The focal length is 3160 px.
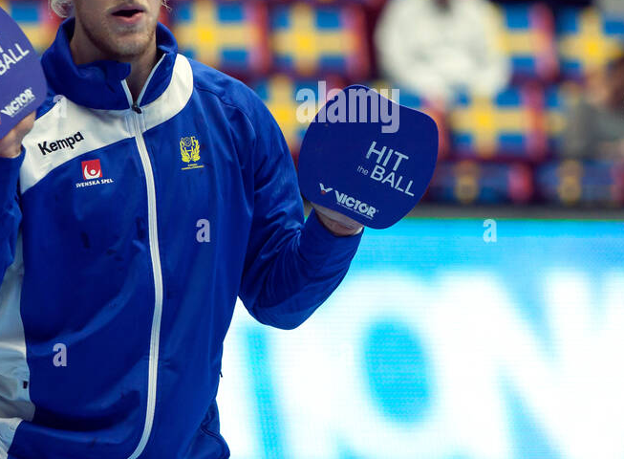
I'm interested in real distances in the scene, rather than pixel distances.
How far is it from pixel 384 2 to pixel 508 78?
0.86 m

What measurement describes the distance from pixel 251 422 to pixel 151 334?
13.5 ft

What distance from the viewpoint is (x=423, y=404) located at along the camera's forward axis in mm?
10177

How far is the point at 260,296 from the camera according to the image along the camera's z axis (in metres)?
6.31

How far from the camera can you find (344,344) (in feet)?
33.7

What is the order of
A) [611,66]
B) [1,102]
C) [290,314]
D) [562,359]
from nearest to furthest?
[1,102] → [290,314] → [562,359] → [611,66]

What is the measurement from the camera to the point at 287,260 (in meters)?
6.11

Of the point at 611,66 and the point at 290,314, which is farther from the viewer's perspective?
the point at 611,66

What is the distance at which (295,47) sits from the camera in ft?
49.7

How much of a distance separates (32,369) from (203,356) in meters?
0.33

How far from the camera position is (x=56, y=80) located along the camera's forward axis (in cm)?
607

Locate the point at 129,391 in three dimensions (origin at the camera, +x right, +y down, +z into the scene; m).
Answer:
(-0.34, 0.30, 5.83)

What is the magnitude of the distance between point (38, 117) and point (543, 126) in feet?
29.4

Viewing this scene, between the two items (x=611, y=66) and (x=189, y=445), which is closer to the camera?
(x=189, y=445)

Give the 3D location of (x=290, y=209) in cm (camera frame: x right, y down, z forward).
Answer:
(-4, -4, 631)

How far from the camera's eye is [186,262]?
5.90 meters

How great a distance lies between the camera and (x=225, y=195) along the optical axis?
19.9ft

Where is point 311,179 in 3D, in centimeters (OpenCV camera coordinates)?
(0, -9, 593)

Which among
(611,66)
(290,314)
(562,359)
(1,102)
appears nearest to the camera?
(1,102)

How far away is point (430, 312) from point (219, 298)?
14.6ft

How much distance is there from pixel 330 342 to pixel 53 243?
451 centimetres

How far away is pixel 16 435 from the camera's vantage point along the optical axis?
19.1 ft
